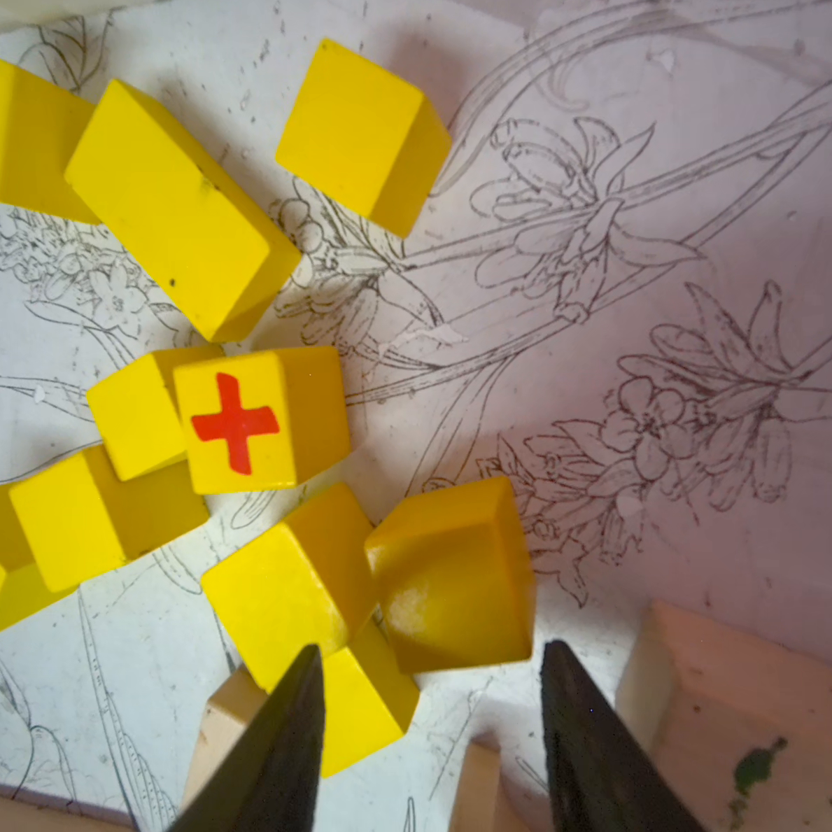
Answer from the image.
<question>how far ahead of the gripper tips is the cross cube at pixel (x=259, y=404) along its axis
Use cm. Say it as you would aloud.</question>
<answer>three centimetres</answer>
<question>Is the yellow cube at pixel (x=367, y=136) beyond where the jaws end up after a 2 centimetres advance along their pointing direction? Yes or no?</question>
<answer>yes</answer>
<question>Gripper aimed at the cross cube at pixel (x=259, y=404), within 3 centimetres? Yes or no?</question>
<answer>no</answer>
<question>Seen from my wrist camera, is the yellow cube at pixel (x=367, y=136) above or below my line, and how far? Use cm. Say it as you would aloud.</question>
<answer>up by nine centimetres</answer>
